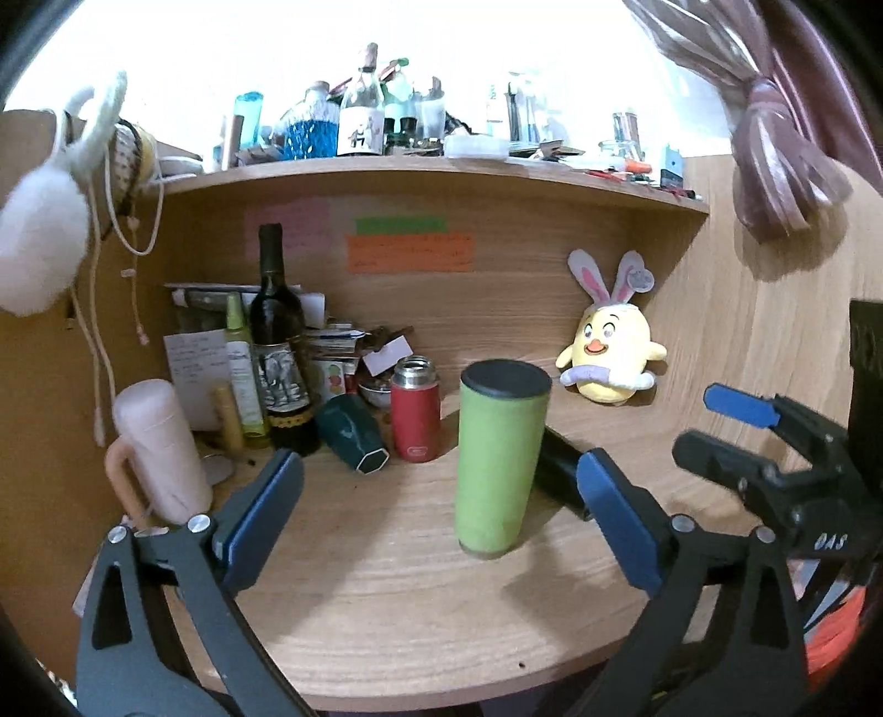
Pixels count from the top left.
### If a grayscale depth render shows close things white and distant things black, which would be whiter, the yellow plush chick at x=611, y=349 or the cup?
the cup

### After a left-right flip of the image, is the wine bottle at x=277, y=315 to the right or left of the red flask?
right

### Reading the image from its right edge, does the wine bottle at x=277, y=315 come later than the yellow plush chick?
yes

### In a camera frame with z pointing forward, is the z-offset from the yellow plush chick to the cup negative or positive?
negative

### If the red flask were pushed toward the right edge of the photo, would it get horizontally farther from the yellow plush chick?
no

